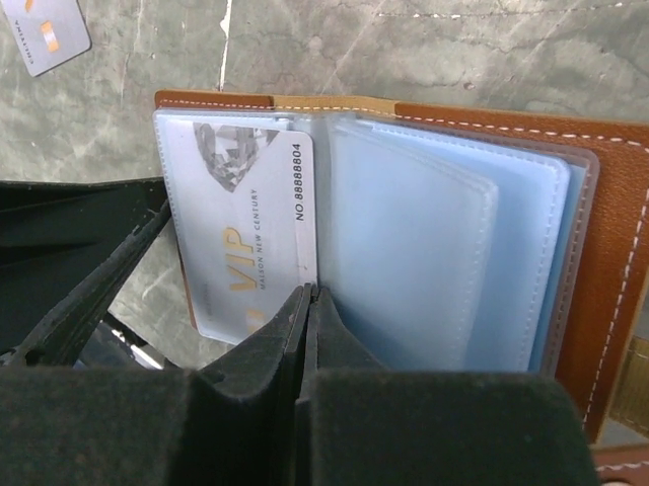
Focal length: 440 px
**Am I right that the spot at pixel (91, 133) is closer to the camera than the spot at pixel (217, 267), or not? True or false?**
false

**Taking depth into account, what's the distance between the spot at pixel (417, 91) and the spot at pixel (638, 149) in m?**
approximately 0.053 metres

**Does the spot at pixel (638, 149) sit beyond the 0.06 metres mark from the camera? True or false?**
true

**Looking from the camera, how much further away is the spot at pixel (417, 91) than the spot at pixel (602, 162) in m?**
approximately 0.031 metres

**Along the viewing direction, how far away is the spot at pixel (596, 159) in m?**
approximately 0.081 metres

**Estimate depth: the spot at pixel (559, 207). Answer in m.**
approximately 0.086 metres

